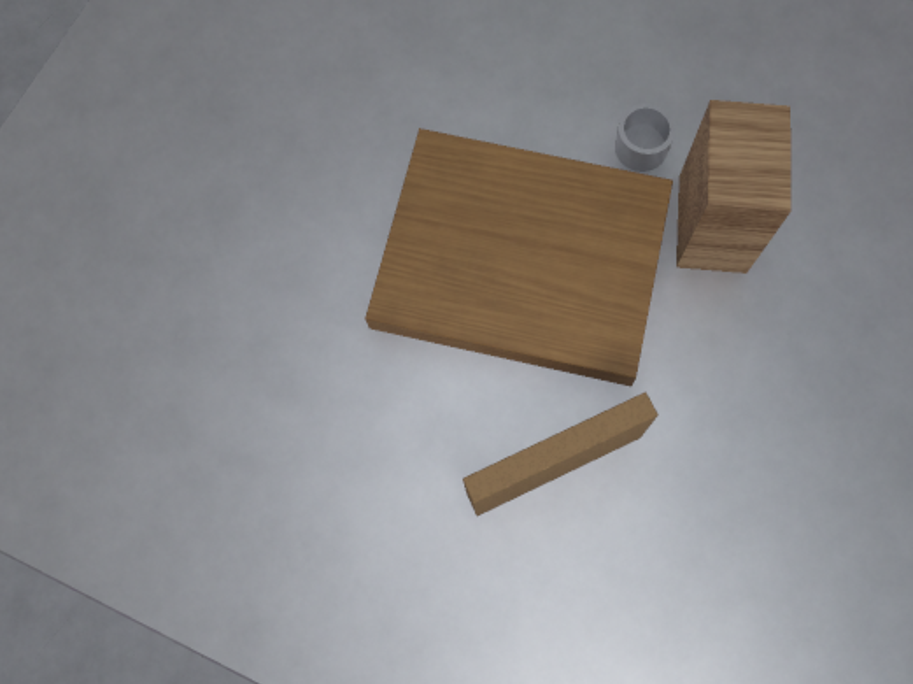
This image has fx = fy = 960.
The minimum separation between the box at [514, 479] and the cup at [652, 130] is 8.2 inches.
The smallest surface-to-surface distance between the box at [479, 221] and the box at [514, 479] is 0.9 inches.
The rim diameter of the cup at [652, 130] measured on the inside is 1.5 inches.
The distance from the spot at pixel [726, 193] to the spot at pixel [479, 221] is 7.8 inches.
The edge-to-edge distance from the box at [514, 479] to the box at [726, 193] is 5.1 inches.
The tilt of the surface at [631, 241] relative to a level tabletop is 0°.
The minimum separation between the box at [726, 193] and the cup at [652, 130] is 0.7 inches.
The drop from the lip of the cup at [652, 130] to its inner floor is 1.1 inches.
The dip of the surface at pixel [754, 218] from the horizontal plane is 90°.
